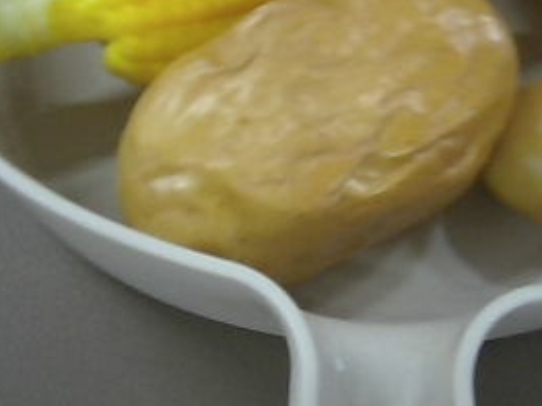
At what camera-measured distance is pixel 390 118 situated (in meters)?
0.199

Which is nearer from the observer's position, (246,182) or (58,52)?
(246,182)

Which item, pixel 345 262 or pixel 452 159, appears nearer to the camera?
pixel 452 159

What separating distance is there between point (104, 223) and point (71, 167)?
0.061 metres

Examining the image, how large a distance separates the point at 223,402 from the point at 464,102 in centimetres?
8.8

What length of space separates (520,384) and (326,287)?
0.051m

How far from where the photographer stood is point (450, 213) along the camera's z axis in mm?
238

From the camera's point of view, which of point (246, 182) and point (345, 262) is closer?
point (246, 182)

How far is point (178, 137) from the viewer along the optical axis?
19.8cm

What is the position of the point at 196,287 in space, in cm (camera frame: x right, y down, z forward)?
(-1.4, 1.6, 18.9)

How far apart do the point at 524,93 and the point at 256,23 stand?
0.067 metres

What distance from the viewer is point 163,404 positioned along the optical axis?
0.223 metres

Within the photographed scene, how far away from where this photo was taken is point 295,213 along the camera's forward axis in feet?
0.639

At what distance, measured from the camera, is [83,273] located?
23.4 cm

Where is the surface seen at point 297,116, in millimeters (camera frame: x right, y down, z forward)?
(6, -18, 197)

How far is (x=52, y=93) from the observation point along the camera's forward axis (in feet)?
0.810

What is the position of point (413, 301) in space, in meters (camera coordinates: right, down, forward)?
(0.034, 0.024, 0.229)

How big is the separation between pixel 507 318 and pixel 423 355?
0.026 meters

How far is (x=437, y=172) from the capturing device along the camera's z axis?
20.4 centimetres

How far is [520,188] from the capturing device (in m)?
0.222

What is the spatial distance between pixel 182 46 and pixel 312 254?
57 millimetres
